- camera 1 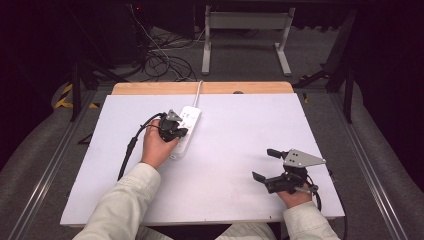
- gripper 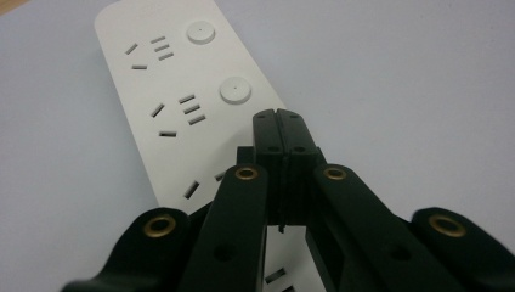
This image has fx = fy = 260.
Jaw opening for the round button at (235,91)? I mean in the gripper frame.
Close to 1.4 cm.

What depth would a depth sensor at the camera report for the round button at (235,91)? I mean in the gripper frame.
The depth is 12.5 cm.

